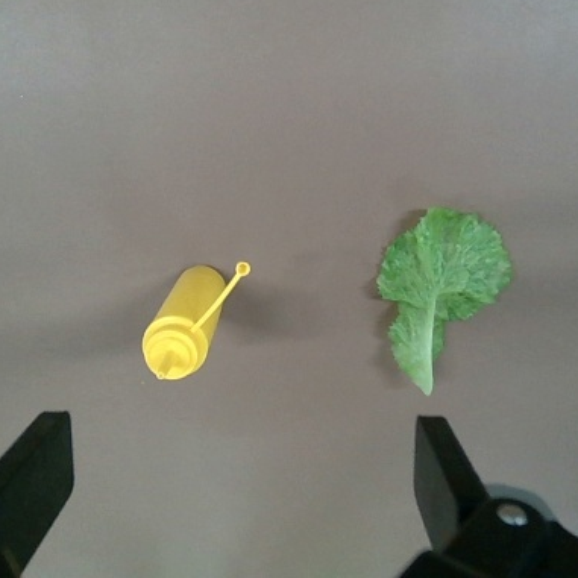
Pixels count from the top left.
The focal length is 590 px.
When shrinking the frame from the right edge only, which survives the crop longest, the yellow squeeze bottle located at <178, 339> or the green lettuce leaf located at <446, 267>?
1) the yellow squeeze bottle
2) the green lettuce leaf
1)
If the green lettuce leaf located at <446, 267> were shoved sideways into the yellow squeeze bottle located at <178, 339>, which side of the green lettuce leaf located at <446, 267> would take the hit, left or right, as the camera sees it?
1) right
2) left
2)
